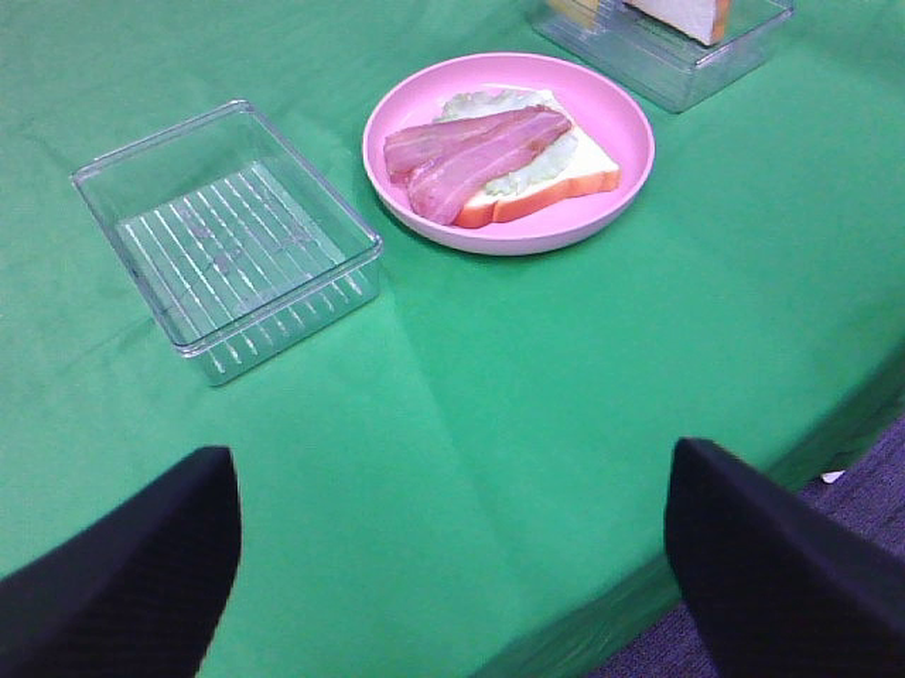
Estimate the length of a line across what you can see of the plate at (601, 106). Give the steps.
True size ≈ 20.8 cm
Edges: (362, 153), (654, 153)
Apparent size = 654 - 362 = 292 px
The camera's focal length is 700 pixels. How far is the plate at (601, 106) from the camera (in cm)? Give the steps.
Distance = focal length * true size / apparent size = 700 * 20.8 / 292 = 49.9 cm
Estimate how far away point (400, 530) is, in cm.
36.4
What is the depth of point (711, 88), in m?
0.58
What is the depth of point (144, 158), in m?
0.49
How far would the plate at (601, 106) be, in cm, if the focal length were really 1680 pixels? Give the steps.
Distance = focal length * true size / apparent size = 1680 * 20.8 / 292 = 119.7 cm
